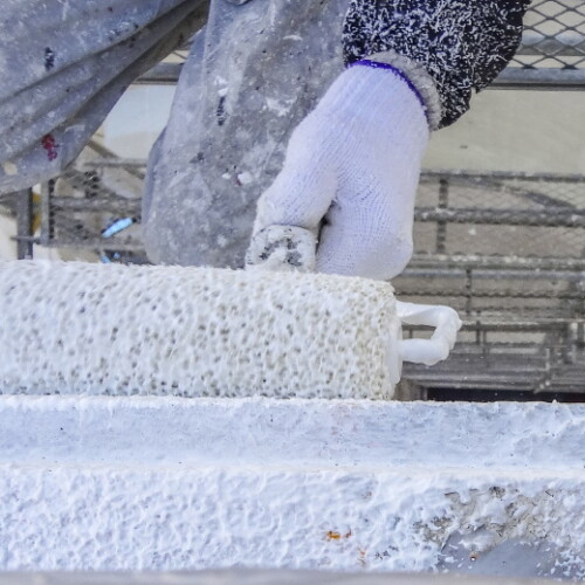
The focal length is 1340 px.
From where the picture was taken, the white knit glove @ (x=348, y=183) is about 88 cm away.
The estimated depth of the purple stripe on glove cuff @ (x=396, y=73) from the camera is 88 cm.
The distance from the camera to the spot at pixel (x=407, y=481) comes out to 54 cm.
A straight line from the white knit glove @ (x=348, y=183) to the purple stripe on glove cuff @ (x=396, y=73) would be 8 cm long.
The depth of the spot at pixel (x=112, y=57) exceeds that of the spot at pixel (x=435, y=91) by 17 cm.
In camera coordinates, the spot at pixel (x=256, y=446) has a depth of 58 cm.
